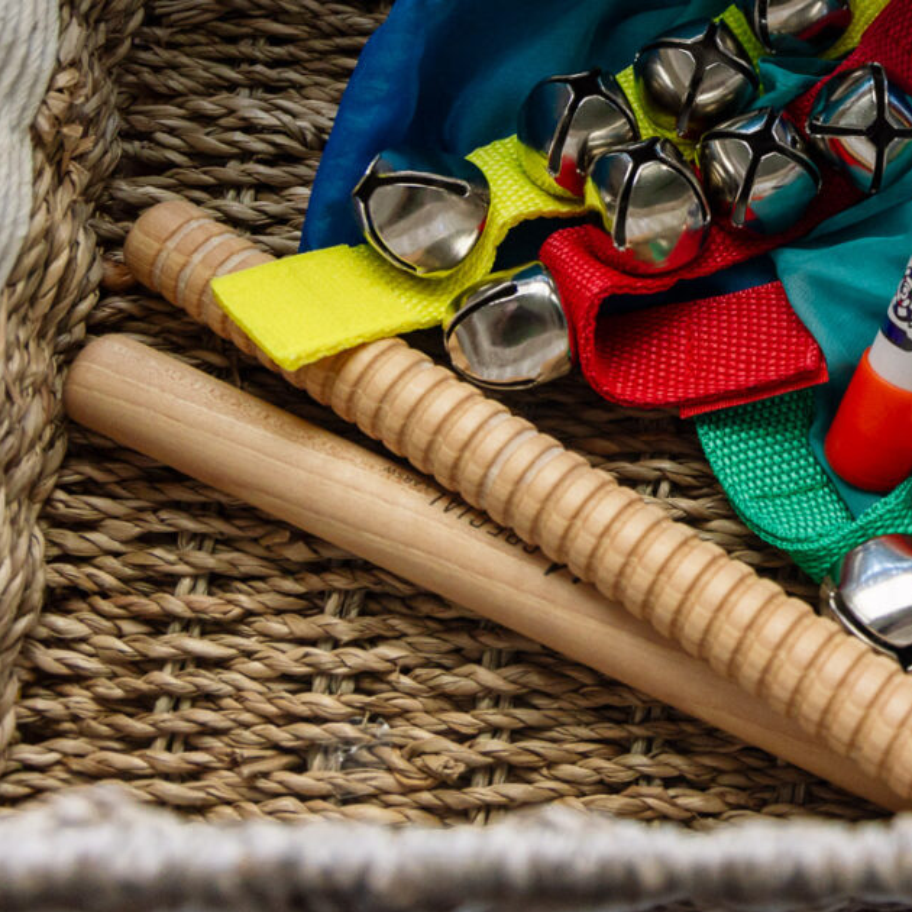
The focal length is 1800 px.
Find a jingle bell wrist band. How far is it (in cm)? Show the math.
Position in the image: (369, 284)
Edge pixels: (251, 333), (579, 203)
Span in the image = sqrt((579 - 251)^2 + (333 - 203)^2) = 353 px
Physical span: about 6.7 cm
Depth = focal length * physical span / span in the image = 1800 * 6.7 / 353 = 34.2 cm
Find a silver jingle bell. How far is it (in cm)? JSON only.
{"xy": [892, 601], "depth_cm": 31.9}
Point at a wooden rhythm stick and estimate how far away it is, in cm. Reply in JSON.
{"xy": [420, 537], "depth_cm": 33.5}
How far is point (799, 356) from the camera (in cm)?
34.5
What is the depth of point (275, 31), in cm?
37.8
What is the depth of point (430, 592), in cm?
34.8
